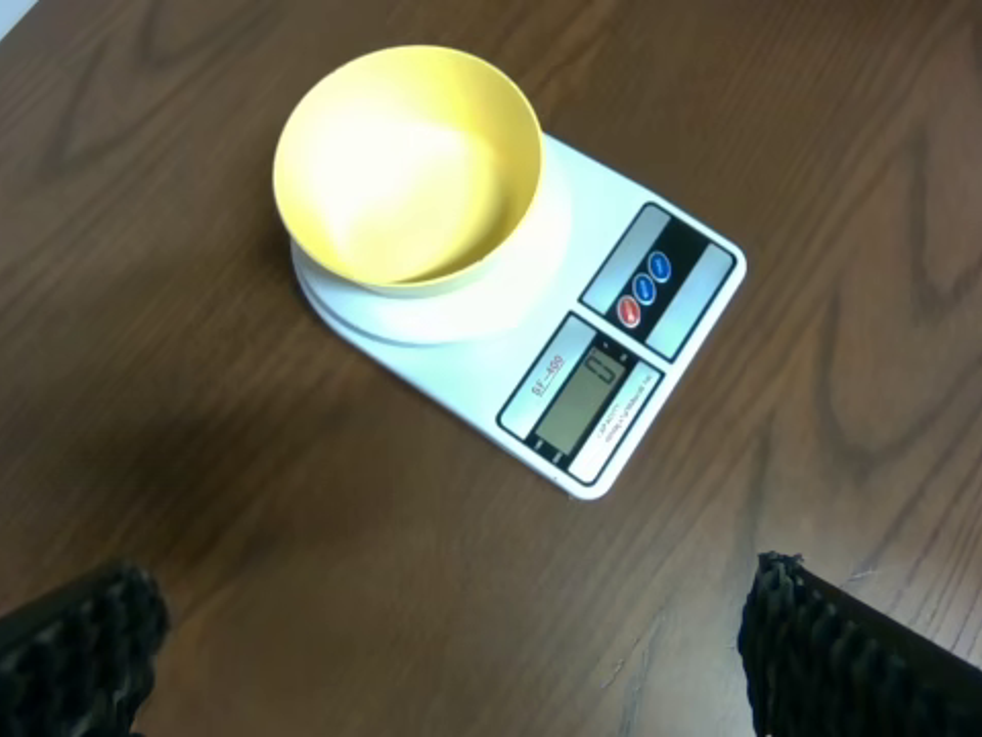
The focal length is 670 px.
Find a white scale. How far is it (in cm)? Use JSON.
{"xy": [549, 355], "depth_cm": 32.1}
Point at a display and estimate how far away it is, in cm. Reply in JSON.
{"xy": [600, 371], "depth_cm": 32.0}
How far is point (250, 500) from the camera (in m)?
0.33
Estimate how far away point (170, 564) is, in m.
0.33
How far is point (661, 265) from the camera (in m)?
0.33
